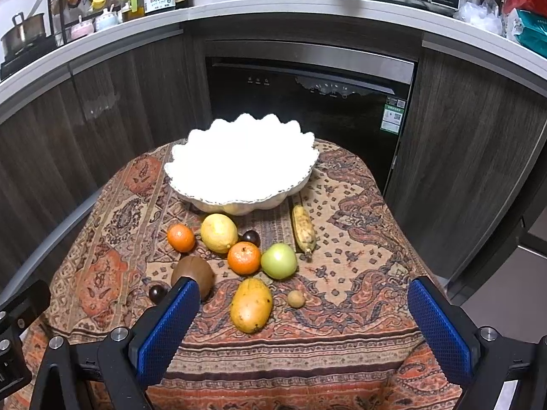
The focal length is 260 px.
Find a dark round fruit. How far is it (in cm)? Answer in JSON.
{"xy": [157, 292], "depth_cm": 30.1}
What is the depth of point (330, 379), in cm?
24.8
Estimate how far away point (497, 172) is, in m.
0.489
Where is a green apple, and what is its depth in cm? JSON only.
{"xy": [279, 260], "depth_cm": 33.3}
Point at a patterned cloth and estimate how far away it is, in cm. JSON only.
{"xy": [340, 376], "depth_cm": 25.0}
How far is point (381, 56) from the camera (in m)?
0.469
